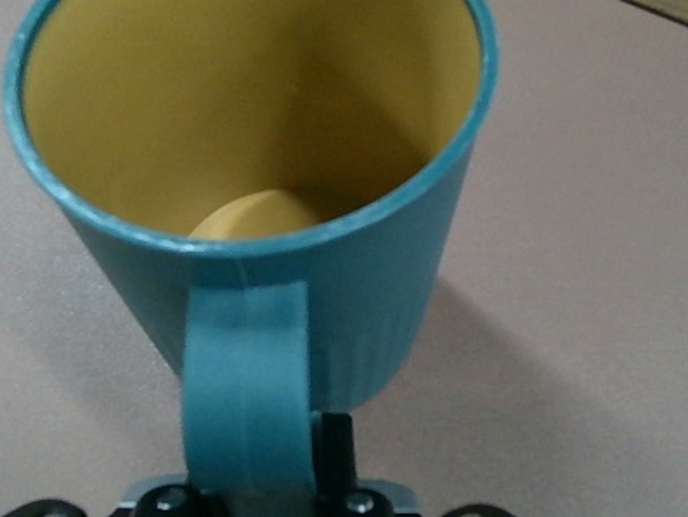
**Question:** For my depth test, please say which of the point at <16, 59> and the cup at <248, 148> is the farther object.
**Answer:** Farther: the cup at <248, 148>

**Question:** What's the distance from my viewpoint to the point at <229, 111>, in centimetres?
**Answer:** About 16.1 cm.

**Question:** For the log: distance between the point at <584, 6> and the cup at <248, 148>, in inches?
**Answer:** Just about 6.4 in.

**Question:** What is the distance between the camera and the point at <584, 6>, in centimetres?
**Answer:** I'd estimate 25.9 cm.

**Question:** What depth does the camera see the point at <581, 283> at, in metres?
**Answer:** It's 0.195 m away.

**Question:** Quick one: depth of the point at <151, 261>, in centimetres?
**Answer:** That's 9.6 cm.

